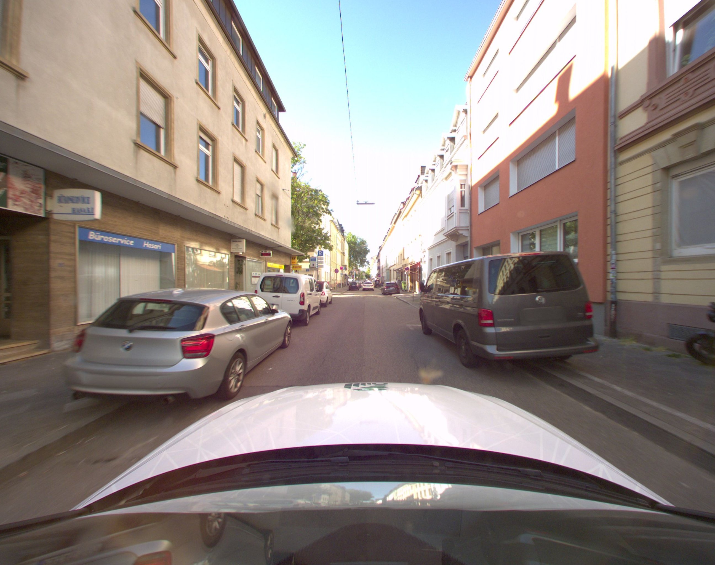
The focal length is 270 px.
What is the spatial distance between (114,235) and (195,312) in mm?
5388

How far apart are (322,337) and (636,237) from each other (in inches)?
296

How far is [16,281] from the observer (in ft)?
17.2

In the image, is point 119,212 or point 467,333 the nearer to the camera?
point 467,333

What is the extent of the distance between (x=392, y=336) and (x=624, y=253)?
18.3ft

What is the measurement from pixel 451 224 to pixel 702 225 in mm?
11102

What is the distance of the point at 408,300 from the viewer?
65.9ft

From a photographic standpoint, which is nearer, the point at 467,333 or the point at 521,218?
the point at 467,333

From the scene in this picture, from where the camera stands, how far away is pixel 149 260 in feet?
26.8

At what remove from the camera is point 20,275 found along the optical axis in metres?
5.21

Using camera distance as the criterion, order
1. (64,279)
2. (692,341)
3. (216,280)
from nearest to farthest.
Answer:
1. (692,341)
2. (64,279)
3. (216,280)

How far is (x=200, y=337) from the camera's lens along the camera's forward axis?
3.29 metres

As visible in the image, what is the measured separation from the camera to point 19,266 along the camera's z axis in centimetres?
521

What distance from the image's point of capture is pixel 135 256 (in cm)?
768

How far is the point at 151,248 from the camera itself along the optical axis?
7663 mm

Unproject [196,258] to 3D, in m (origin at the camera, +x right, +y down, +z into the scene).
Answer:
(-6.22, -0.82, 10.04)

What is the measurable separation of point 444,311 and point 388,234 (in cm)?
5637

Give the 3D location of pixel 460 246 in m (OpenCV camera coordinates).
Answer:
(6.16, -2.12, 16.75)

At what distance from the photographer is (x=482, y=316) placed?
4186 mm

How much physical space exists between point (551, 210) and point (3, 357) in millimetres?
12823

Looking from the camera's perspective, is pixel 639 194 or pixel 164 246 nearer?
pixel 639 194

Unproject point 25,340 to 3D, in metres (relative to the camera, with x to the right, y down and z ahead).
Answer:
(-6.44, 1.13, 5.11)

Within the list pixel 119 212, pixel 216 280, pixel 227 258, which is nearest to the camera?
pixel 119 212
